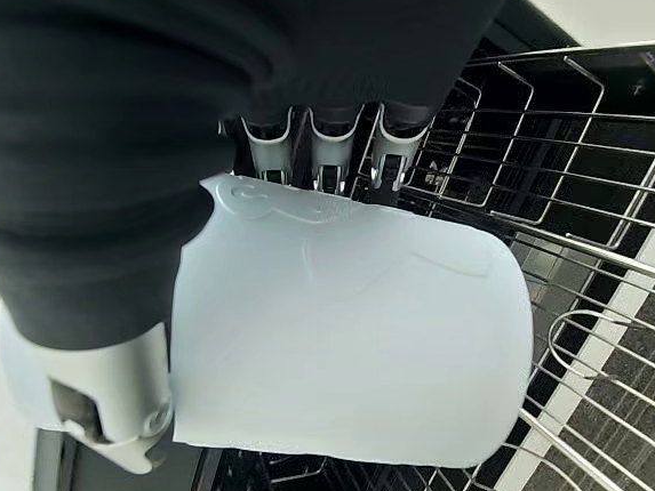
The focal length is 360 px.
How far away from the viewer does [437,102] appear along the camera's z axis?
0.092 m

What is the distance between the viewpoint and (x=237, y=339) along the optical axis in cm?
10.4

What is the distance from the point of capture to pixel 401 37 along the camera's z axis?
6.8cm

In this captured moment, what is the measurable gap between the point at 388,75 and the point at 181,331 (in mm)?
88

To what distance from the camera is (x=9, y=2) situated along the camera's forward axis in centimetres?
3.7

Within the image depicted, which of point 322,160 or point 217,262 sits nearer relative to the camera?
point 217,262

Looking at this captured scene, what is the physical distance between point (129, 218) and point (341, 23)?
49mm

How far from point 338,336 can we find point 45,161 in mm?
83

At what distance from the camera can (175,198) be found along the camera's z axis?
0.208 feet

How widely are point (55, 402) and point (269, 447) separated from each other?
0.063m

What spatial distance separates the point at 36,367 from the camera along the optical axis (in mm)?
91

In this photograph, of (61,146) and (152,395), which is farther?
(152,395)

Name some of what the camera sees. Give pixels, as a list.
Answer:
- mug (351,341)

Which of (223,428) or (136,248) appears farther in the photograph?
(223,428)

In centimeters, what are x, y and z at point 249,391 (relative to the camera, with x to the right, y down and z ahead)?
(-2.3, 4.4, 10.4)

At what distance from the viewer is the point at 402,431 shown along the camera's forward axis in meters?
0.114

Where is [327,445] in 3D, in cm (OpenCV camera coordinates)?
(0.0, 6.3, 11.1)

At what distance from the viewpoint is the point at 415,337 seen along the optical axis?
11.1cm
